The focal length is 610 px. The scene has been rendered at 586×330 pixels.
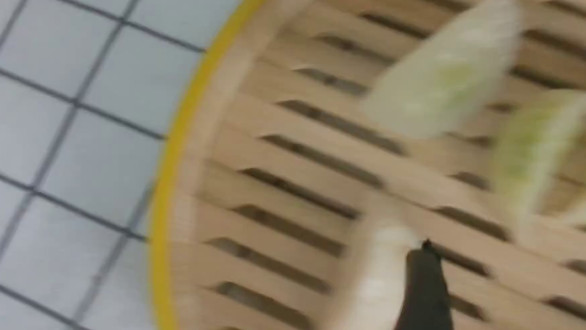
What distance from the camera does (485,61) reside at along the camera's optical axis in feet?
0.649

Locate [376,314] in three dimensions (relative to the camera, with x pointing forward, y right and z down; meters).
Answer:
(0.199, 0.027, 0.049)

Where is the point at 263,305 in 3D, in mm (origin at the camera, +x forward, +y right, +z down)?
(214, -10, 49)

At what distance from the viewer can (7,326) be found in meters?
0.258

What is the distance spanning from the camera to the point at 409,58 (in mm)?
199

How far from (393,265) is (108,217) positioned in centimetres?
12.4

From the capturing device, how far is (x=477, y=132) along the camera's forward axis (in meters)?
0.209

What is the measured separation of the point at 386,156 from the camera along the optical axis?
210 mm

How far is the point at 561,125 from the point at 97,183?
0.602 feet

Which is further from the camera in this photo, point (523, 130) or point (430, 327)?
point (523, 130)

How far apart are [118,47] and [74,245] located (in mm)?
86

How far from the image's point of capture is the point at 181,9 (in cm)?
26.6

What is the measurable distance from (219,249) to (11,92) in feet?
0.419

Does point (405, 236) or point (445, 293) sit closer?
point (445, 293)

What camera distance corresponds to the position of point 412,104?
7.80 inches

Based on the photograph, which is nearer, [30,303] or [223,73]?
[223,73]

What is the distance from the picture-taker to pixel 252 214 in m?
0.217

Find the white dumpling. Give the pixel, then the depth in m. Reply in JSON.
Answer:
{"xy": [370, 292], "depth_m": 0.198}
